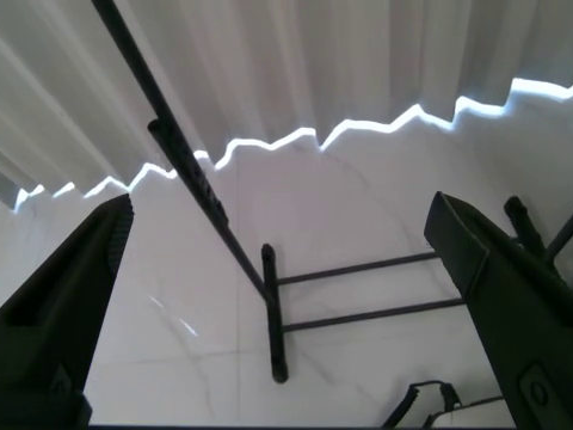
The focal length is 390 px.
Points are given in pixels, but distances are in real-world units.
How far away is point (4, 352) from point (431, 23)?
1.231m

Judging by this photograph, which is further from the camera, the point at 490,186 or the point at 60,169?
the point at 60,169

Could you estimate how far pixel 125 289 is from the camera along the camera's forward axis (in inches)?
48.03

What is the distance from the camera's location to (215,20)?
100.5 centimetres

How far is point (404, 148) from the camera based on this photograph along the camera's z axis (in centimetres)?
132.1

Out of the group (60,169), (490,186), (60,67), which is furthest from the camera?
(60,169)

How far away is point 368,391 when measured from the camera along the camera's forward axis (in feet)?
3.161

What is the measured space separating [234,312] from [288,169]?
20.77 inches

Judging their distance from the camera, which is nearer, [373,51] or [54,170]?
[373,51]

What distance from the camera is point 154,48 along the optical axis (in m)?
1.031

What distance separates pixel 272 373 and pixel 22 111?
1097 millimetres

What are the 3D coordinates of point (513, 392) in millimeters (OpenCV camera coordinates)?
(92, 72, 165)

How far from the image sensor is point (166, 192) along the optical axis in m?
1.394

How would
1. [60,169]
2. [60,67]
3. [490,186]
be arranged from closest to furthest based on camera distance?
[60,67], [490,186], [60,169]

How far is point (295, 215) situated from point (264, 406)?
1.873ft

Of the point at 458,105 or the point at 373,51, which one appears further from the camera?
the point at 458,105

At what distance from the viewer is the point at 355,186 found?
50.44 inches

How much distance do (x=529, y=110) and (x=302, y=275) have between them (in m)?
0.903

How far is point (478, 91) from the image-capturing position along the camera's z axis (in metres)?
1.285

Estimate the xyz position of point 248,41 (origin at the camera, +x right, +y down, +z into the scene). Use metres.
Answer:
(-0.106, -0.481, 1.066)

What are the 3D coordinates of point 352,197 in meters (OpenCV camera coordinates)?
(0.207, -0.054, 1.265)

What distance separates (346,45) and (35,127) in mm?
1025

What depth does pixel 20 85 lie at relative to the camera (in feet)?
3.519
